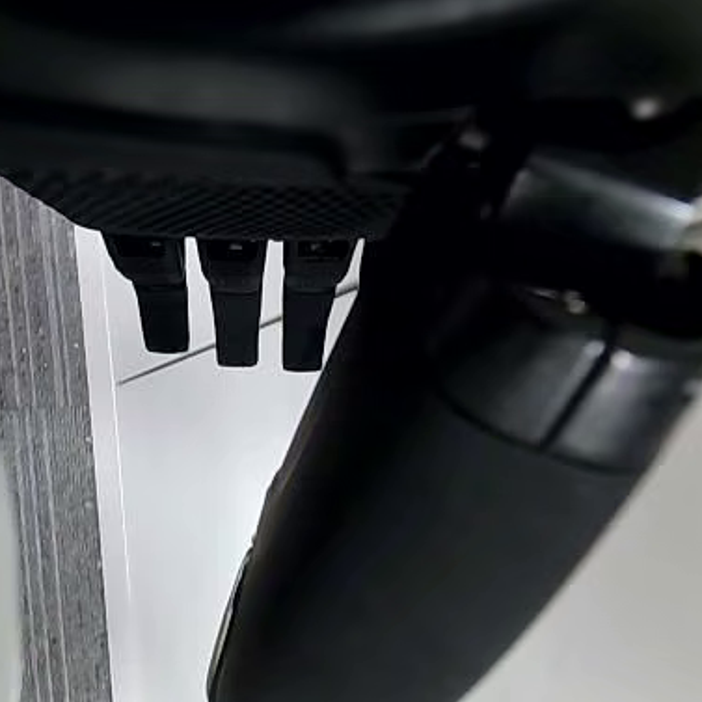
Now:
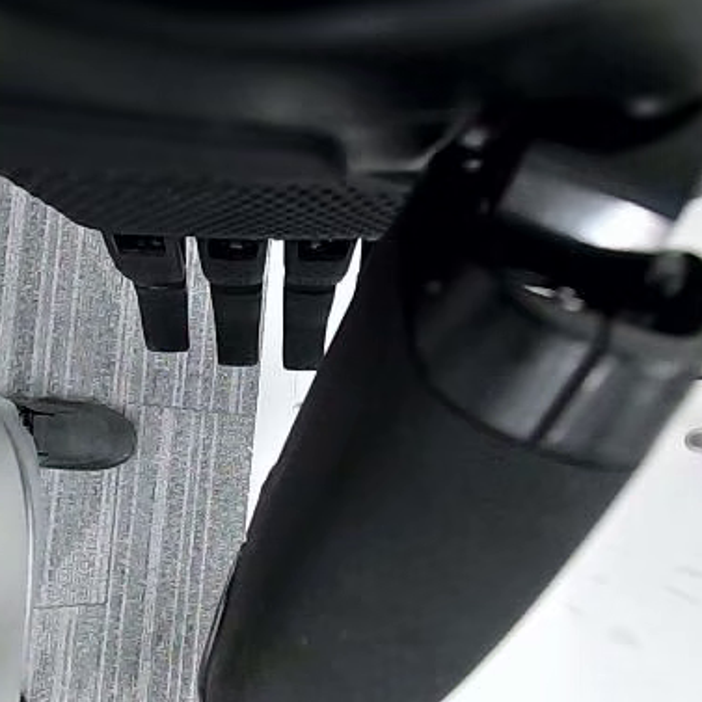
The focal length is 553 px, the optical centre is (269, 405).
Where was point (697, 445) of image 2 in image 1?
hidden
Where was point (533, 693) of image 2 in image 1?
hidden
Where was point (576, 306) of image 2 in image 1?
on the gripper
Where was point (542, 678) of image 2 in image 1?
hidden
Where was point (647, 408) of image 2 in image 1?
on the gripper
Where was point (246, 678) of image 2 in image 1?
on the gripper
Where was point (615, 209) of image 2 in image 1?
moved
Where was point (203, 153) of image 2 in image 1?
on the gripper
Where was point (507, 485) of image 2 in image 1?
on the gripper
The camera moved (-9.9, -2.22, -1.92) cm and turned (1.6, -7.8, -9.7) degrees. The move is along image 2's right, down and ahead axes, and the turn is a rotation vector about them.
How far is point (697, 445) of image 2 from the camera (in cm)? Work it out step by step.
Match in image 1: hidden, so can't triangulate
Depth: about 21.2 cm
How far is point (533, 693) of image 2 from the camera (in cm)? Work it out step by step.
Match in image 1: hidden, so can't triangulate
Depth: about 28.6 cm
